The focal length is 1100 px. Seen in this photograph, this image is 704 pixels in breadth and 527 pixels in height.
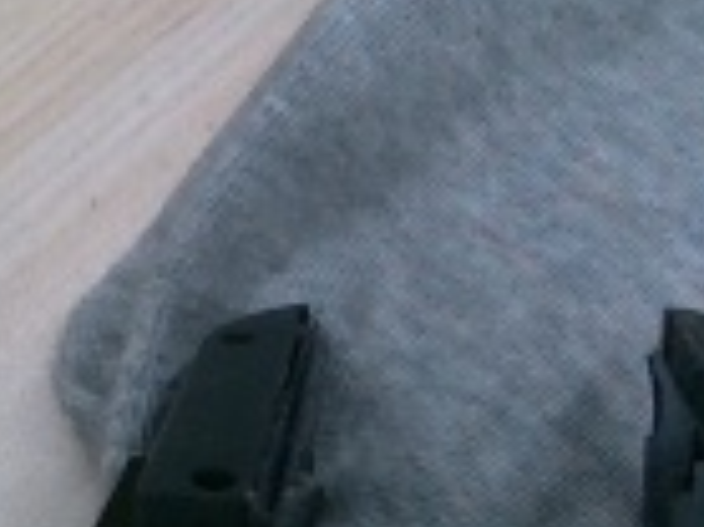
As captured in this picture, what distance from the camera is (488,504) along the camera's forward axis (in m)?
0.097

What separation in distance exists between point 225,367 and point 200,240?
1.8 centimetres

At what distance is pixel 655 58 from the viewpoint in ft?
0.423

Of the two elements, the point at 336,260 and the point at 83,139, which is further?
the point at 83,139

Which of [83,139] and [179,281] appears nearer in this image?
[179,281]

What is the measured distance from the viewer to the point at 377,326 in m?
0.105

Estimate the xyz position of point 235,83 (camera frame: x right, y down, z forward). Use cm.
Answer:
(-1.5, -2.3, 14.3)

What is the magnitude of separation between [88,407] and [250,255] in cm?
2.2

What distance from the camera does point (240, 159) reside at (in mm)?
104

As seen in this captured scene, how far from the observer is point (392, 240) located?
11.1cm

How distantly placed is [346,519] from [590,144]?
5.0 centimetres

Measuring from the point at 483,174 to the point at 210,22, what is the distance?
50 millimetres

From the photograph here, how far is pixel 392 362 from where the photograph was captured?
0.103 metres

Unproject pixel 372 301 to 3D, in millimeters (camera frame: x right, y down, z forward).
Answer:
(2, 4, 107)

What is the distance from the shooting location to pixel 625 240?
11.4cm

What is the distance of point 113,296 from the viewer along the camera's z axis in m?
0.105

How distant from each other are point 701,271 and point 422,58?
40 mm

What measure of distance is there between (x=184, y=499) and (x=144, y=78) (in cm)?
8.4

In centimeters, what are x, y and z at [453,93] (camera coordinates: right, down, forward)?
(1.2, -1.9, 12.6)

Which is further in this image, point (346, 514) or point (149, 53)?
point (149, 53)

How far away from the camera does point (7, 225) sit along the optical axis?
5.17 inches
